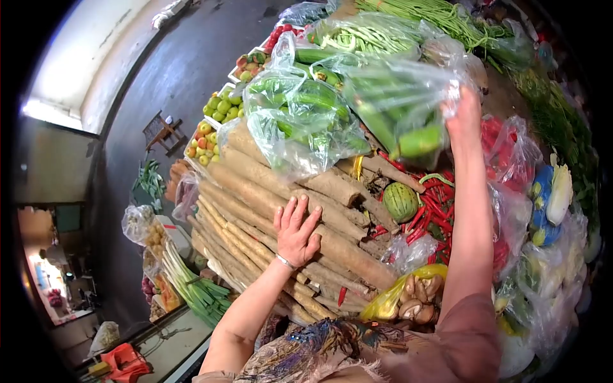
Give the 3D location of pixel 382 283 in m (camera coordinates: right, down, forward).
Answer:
(0.149, 0.200, 0.377)

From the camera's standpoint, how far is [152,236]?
119.3cm

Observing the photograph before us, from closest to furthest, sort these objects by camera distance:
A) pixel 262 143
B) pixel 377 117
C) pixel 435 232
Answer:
pixel 262 143 → pixel 377 117 → pixel 435 232

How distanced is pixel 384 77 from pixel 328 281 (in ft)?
1.633

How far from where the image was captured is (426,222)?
42.8cm

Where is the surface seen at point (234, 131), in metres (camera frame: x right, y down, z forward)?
(-0.210, -0.160, 0.467)

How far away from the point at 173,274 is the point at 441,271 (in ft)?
4.727

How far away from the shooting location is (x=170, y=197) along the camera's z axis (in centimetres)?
105.1

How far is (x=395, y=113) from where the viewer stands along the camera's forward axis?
0.352m

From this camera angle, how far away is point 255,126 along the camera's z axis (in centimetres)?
33.9

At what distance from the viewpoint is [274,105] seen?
40.3cm

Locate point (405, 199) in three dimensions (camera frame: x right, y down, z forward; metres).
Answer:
(0.205, 0.017, 0.405)

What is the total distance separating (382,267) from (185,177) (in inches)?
43.19

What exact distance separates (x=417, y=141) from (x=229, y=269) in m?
0.582

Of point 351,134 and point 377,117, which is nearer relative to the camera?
point 377,117

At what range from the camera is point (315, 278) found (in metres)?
0.445

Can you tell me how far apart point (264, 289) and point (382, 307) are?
0.269 m

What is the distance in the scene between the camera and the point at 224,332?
0.253 m

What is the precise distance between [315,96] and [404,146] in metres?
0.226

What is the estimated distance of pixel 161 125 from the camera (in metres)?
1.179

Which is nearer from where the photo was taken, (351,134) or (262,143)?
(262,143)

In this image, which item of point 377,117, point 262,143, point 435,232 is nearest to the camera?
point 262,143
